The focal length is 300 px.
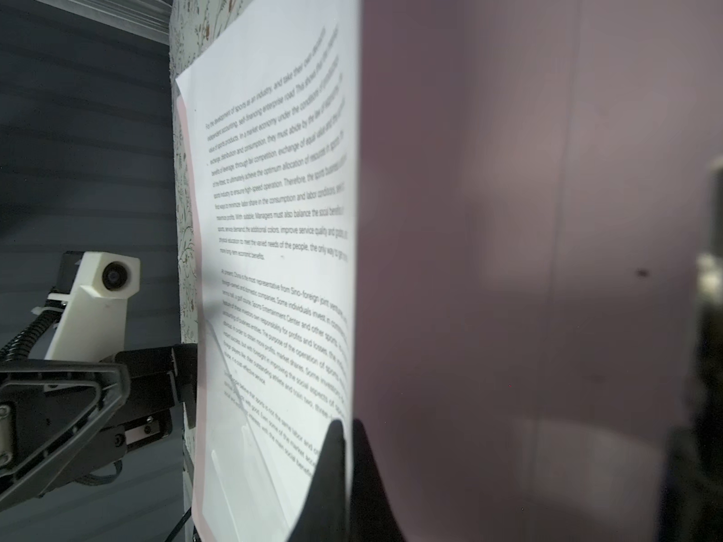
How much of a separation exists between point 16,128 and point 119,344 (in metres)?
0.48

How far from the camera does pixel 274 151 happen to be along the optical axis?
141 millimetres

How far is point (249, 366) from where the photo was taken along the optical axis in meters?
0.19

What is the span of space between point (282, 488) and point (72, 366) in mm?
125

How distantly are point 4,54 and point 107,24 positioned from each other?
15.9 cm

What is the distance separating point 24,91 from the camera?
1.455 feet

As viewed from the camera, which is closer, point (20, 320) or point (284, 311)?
point (284, 311)

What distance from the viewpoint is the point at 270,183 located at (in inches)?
5.77

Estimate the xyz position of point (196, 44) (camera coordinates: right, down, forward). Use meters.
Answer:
(-0.196, -0.251, 0.345)

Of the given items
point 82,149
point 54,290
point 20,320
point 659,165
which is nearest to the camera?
point 659,165

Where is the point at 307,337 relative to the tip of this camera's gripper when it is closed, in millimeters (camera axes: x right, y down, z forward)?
(-20, -20, 44)

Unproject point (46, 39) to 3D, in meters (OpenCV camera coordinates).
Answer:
(-0.511, -0.353, 0.459)

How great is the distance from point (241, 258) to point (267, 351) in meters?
0.06

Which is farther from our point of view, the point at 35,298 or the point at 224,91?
the point at 35,298

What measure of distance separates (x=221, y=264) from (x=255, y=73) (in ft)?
0.41

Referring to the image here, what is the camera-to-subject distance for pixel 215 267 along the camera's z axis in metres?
0.23

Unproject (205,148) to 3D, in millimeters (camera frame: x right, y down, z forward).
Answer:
(-115, -84, 216)

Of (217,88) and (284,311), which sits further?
(217,88)

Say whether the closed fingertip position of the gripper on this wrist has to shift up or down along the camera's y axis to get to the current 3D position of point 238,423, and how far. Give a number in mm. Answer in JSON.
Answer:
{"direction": "down", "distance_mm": 51}

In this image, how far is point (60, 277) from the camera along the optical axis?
0.701ft

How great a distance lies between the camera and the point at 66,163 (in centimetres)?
47.5

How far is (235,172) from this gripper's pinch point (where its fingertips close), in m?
0.15

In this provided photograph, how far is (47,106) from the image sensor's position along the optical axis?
18.11 inches

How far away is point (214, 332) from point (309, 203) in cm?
16.7

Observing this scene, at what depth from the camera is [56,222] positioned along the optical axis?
468 millimetres

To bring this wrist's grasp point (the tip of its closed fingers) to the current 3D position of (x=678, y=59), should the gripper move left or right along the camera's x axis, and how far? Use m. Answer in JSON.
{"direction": "right", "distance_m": 0.065}

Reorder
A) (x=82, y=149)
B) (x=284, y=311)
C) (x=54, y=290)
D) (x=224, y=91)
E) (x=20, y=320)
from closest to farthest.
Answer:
1. (x=284, y=311)
2. (x=224, y=91)
3. (x=54, y=290)
4. (x=20, y=320)
5. (x=82, y=149)
